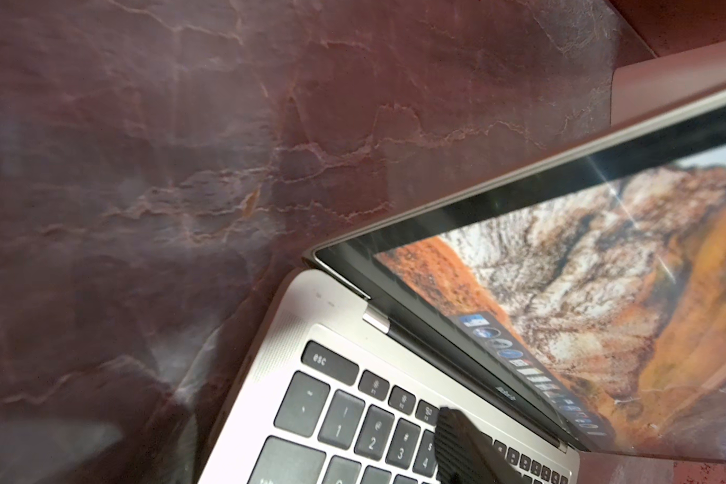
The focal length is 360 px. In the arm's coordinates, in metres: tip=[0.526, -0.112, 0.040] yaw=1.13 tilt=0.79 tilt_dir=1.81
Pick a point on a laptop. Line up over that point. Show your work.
Laptop: pixel (290, 329)
Where the gripper would land: (283, 404)
Error right in the image ≈ 0.003 m
Error up in the image ≈ 0.020 m
Image right, in the arm's axes = (cos(yaw), sin(yaw)) = (cos(1.13), sin(1.13)) = (0.427, 0.904)
Image up, in the arm's axes = (-sin(yaw), cos(yaw)) = (-0.904, 0.427)
Move = error right × image right + error up × image up = 0.003 × (0.427, 0.904) + 0.020 × (-0.904, 0.427) = (-0.017, 0.011) m
New position = tip + move = (0.526, -0.112) + (-0.017, 0.011) = (0.509, -0.101) m
Length of the move = √((-0.017)² + 0.011²) = 0.02025 m
Lined up before moving (within 0.02 m)? 0.02025 ≥ 0.02, so no
